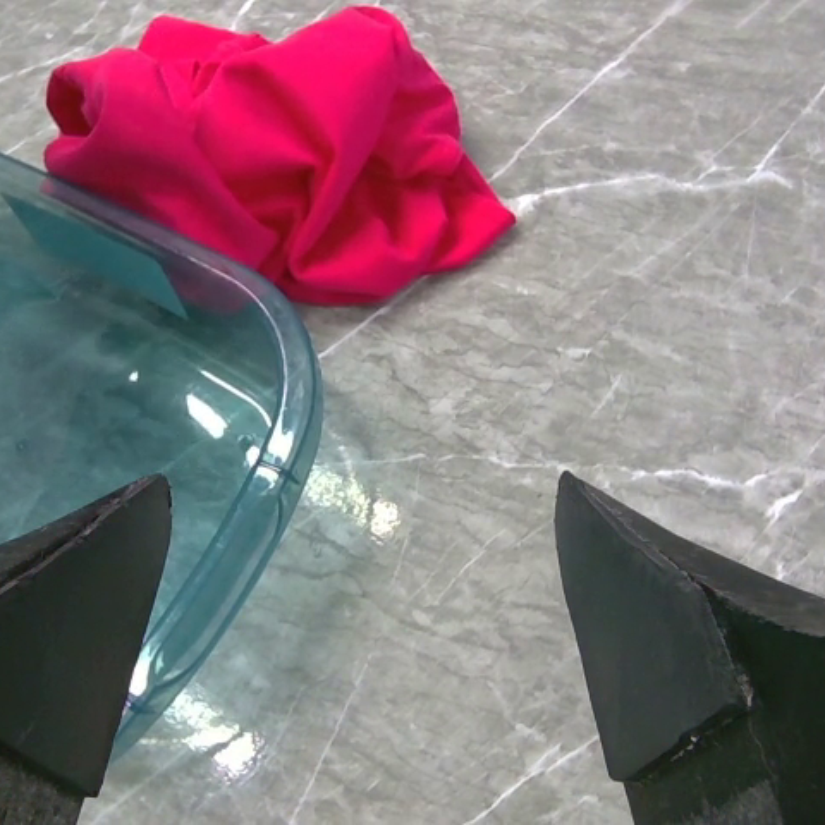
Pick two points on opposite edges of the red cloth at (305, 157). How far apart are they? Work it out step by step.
Real size: about 21.8 cm
Edge pixels: (49, 171), (463, 149)
Size in pixels = sqrt((463 - 49)^2 + (171 - 149)^2) = 415 px
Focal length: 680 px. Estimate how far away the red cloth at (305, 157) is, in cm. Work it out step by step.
Depth = focal length * real size / size in pixels = 680 * 21.8 / 415 = 35.7 cm
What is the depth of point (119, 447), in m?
0.380
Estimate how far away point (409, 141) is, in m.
0.368
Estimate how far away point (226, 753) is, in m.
0.311
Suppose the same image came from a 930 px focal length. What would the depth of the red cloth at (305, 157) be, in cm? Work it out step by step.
Depth = focal length * real size / size in pixels = 930 * 21.8 / 415 = 48.9 cm
